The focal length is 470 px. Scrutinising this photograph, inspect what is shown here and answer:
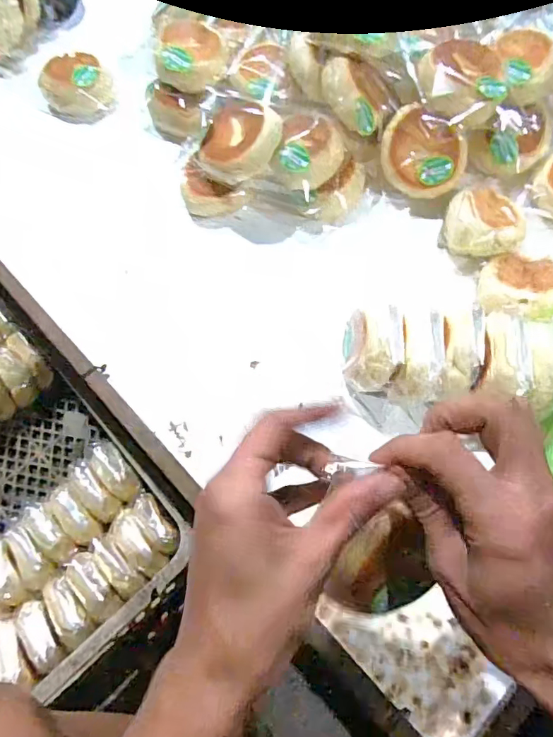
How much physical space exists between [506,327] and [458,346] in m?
0.047

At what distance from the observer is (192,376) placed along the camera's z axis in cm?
52.0

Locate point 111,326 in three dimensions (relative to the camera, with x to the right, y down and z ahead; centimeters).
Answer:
(-18.9, -4.8, 54.3)

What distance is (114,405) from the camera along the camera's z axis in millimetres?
484

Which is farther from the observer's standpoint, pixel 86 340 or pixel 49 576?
pixel 49 576

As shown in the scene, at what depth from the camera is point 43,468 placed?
730 mm

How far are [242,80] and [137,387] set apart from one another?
389 mm

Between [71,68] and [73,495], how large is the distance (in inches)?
21.92

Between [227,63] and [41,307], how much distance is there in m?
0.377

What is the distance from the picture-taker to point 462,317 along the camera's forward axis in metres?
0.427

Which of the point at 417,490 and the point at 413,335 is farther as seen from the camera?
the point at 413,335

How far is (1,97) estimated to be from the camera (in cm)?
69.4

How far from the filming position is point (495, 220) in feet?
1.706

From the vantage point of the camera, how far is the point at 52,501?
2.049ft

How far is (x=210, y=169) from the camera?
1.734 ft

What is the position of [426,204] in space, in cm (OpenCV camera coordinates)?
(17.6, -19.2, 55.6)

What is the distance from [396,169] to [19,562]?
2.174ft

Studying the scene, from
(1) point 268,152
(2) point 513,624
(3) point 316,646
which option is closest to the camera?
(2) point 513,624

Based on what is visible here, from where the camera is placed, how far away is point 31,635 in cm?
56.1

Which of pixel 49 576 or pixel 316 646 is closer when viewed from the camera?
pixel 316 646

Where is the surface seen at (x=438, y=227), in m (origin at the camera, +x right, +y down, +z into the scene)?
(0.190, -0.166, 0.557)

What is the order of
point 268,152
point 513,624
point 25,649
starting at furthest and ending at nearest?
1. point 25,649
2. point 268,152
3. point 513,624

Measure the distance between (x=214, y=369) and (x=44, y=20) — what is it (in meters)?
0.633
